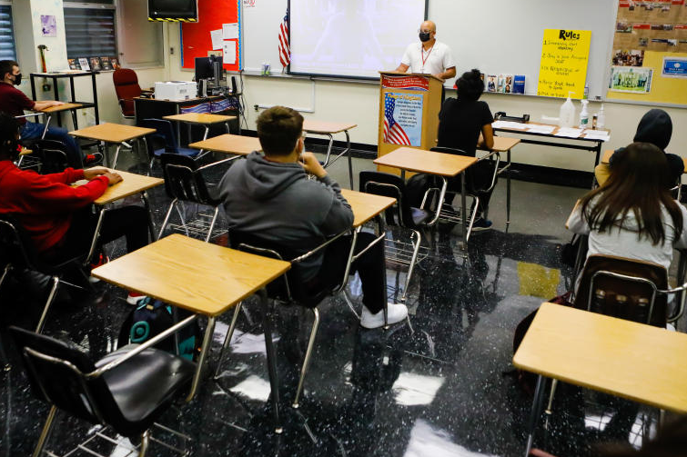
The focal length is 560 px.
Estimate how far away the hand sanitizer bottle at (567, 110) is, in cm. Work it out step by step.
Opposite edges: (569, 93), (567, 127)
Physical size ≈ 35.0 cm
Size in pixels = √((569 - 567)² + (127 - 93)²) = 34 px
Depth = focal length · physical size / size in pixels = 560 · 35.0 / 34 = 576.5 cm
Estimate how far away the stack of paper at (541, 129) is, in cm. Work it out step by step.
Opposite edges: (527, 127), (555, 129)
Physical size ≈ 28.1 cm
Size in pixels = √((555 - 527)² + (129 - 127)²) = 28 px
Depth = focal length · physical size / size in pixels = 560 · 28.1 / 28 = 562.0 cm
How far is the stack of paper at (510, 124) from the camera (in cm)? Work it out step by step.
Opposite edges: (492, 124), (528, 127)
Physical size ≈ 37.5 cm
Size in pixels = √((528 - 492)² + (127 - 124)²) = 36 px
Depth = focal length · physical size / size in pixels = 560 · 37.5 / 36 = 583.3 cm
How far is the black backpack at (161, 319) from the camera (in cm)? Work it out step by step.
Opposite edges: (122, 324), (202, 334)
Physical size ≈ 33.3 cm
Size in pixels = √((202 - 122)² + (334 - 324)²) = 81 px
Depth = focal length · physical size / size in pixels = 560 · 33.3 / 81 = 230.2 cm
